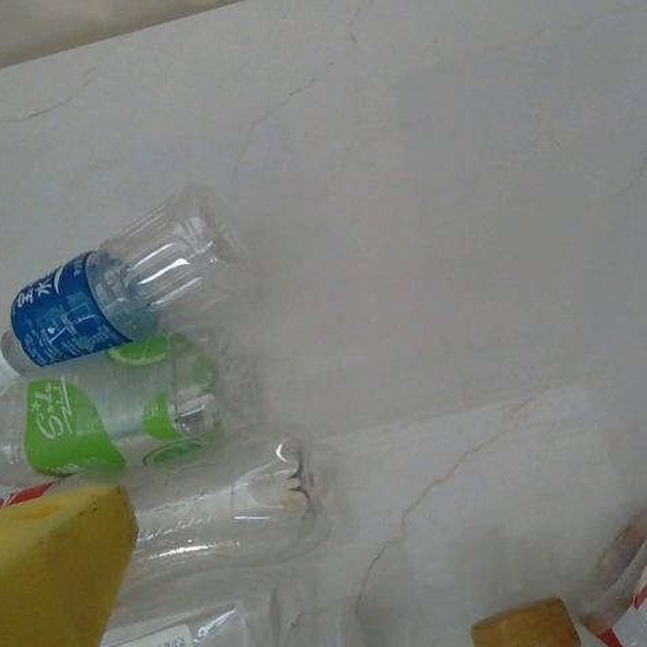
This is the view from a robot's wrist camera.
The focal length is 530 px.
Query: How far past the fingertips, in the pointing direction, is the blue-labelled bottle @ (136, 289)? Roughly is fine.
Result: 0.18 meters
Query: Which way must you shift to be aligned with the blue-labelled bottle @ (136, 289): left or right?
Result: left
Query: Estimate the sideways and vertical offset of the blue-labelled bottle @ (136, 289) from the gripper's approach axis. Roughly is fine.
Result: left by 0.13 meters / down by 0.03 meters
